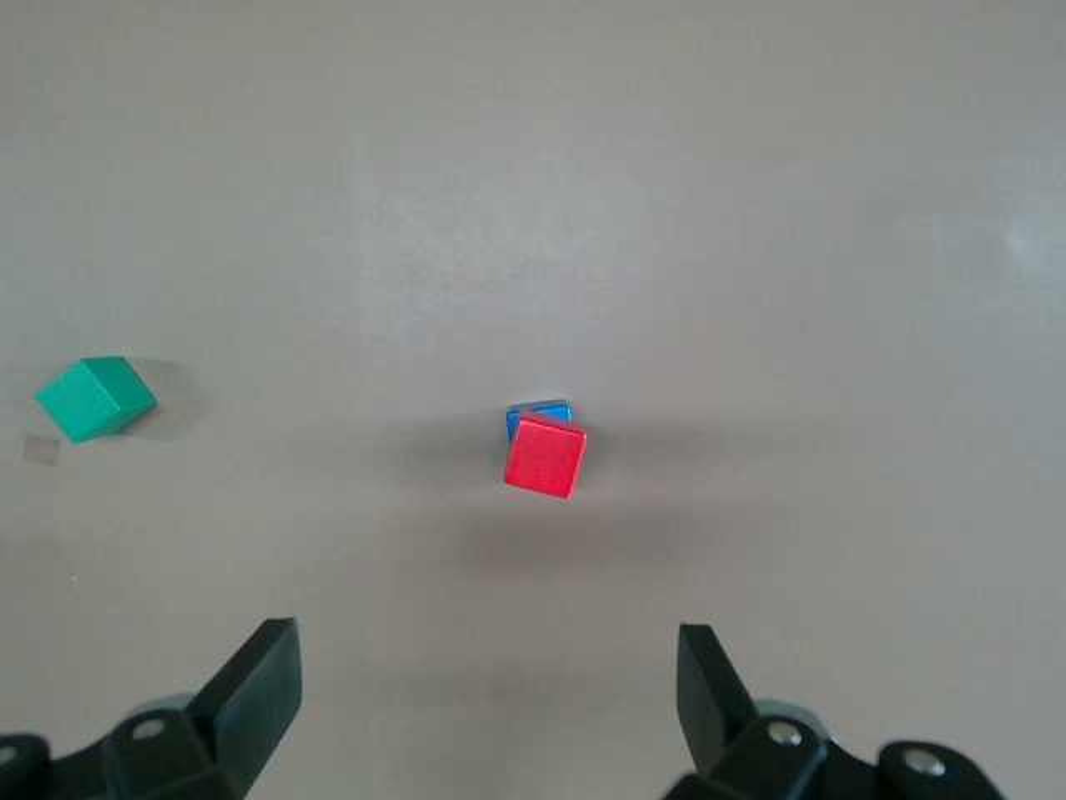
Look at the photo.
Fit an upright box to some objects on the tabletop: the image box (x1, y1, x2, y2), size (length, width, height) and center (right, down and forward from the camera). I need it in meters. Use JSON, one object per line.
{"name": "green cube", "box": [35, 357, 157, 443], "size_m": [0.057, 0.054, 0.054], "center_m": [-0.344, -0.001, 0.520]}

